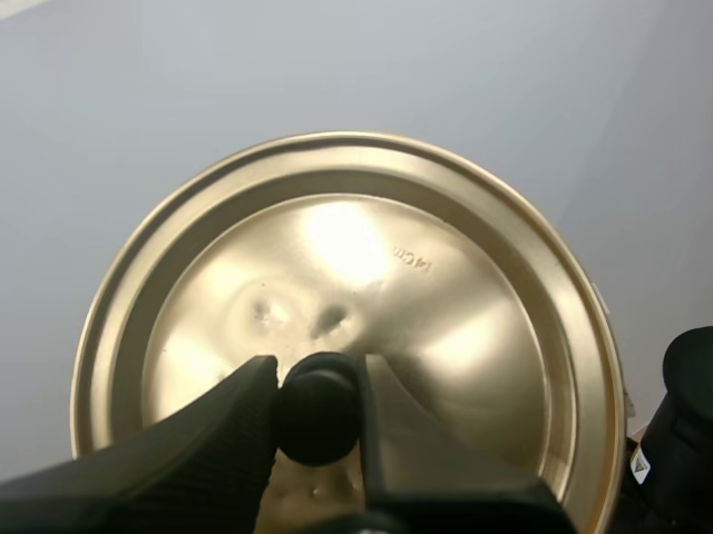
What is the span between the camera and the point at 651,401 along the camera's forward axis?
2.112ft

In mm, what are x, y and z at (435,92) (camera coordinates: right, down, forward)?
(77, -190, 474)

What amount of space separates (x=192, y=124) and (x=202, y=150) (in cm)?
2.7

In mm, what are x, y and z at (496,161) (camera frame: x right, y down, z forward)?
(154, -122, 507)

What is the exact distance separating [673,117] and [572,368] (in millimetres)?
588

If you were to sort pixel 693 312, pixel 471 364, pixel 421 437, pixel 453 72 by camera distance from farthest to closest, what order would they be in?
pixel 693 312 → pixel 453 72 → pixel 471 364 → pixel 421 437

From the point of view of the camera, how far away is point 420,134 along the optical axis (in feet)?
1.571

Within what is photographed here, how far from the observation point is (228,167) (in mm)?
147

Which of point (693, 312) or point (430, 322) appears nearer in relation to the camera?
point (430, 322)

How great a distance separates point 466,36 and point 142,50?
13.11 inches

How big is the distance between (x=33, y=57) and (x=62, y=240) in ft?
0.548

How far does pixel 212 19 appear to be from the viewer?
41.8cm

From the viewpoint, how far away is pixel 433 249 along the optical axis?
146 mm

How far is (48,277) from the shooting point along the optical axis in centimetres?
41.5

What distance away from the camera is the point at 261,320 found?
15.0 centimetres

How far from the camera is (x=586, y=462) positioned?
0.401ft

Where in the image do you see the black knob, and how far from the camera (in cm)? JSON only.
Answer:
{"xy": [318, 421], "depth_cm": 11.5}

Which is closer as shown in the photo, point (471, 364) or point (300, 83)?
point (471, 364)
